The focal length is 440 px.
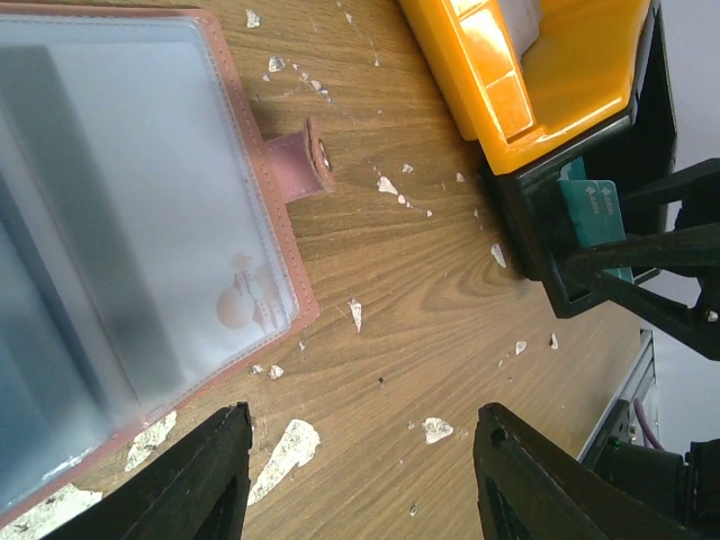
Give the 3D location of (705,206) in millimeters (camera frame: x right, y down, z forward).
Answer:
(184, -36, 231)

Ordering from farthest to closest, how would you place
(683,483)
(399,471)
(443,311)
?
(683,483) → (443,311) → (399,471)

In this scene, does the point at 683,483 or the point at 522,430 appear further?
the point at 683,483

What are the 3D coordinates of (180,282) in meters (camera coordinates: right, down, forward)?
(-0.047, 0.002, 0.118)

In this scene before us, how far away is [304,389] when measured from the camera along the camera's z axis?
0.16 m

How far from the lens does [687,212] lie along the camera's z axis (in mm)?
237

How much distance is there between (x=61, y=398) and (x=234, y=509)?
0.05 metres

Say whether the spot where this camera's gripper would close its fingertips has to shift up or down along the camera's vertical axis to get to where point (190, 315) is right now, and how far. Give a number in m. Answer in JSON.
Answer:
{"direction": "up", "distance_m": 0.023}

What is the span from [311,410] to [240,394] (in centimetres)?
3.2

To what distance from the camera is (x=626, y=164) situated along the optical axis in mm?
339

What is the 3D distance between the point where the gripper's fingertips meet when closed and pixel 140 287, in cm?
6.5

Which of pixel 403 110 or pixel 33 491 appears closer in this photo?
pixel 33 491

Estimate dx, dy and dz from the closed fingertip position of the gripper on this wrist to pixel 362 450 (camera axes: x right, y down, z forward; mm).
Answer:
(1, 39, 89)

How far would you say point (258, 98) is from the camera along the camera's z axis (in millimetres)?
148

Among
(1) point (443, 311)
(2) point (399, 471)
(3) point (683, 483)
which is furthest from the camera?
(3) point (683, 483)

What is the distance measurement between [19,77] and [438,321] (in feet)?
0.62

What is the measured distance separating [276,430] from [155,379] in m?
0.05

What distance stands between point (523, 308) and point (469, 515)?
138mm

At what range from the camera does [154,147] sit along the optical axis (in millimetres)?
113

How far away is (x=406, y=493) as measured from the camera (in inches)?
8.14

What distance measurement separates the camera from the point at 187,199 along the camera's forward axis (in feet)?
0.39

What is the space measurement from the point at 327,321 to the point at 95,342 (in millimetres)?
84

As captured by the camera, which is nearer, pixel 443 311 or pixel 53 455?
pixel 53 455

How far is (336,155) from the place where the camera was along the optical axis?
175 millimetres

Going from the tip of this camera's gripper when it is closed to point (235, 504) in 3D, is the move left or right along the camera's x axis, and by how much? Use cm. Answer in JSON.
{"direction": "left", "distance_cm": 2.6}

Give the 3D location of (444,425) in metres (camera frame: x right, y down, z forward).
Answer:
(0.046, 0.079, 0.232)

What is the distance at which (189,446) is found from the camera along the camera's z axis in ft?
0.24
